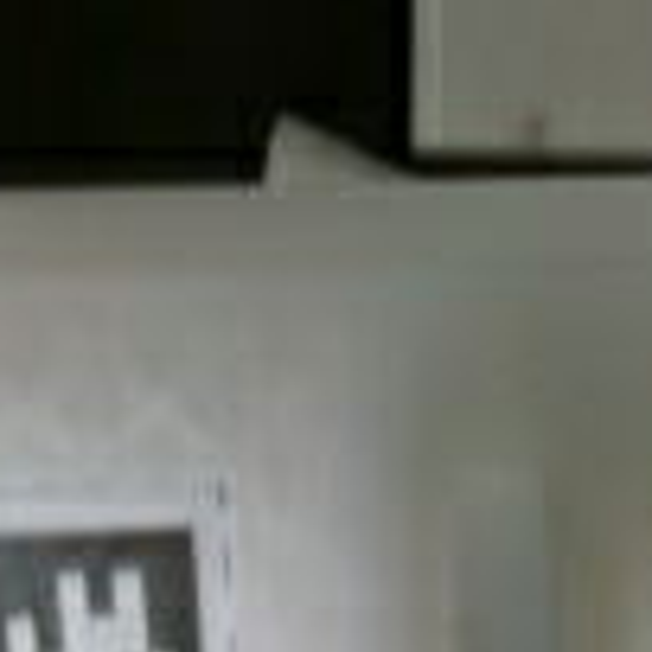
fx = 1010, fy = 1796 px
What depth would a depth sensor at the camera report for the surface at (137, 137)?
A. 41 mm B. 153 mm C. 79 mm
B.
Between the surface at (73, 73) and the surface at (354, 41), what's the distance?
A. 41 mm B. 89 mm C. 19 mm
A.
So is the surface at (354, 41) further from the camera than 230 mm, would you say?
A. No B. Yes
A.
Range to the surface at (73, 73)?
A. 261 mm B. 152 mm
B.
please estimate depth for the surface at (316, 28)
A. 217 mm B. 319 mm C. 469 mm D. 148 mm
D.
